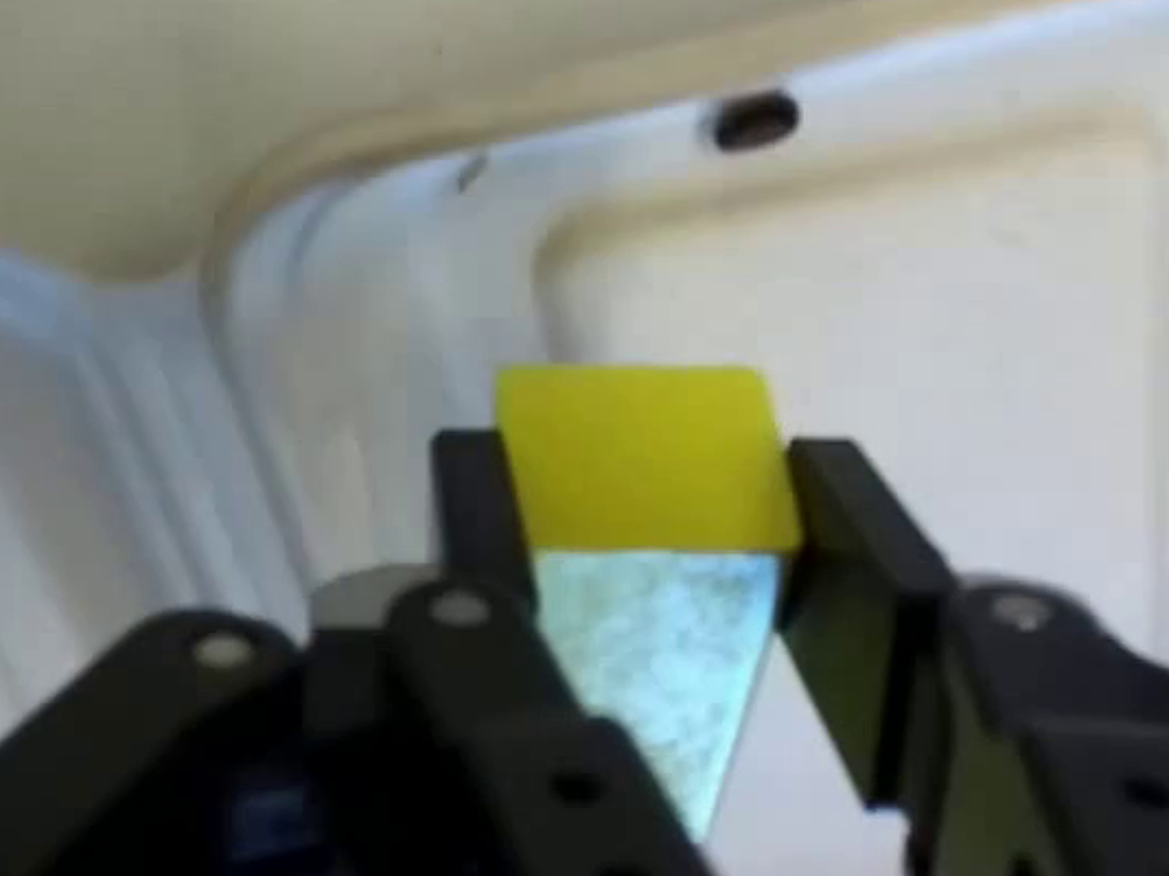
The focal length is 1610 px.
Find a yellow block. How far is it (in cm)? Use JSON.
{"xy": [644, 443], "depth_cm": 16.5}
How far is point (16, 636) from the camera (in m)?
0.231
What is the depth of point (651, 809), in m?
0.095
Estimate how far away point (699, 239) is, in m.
0.222
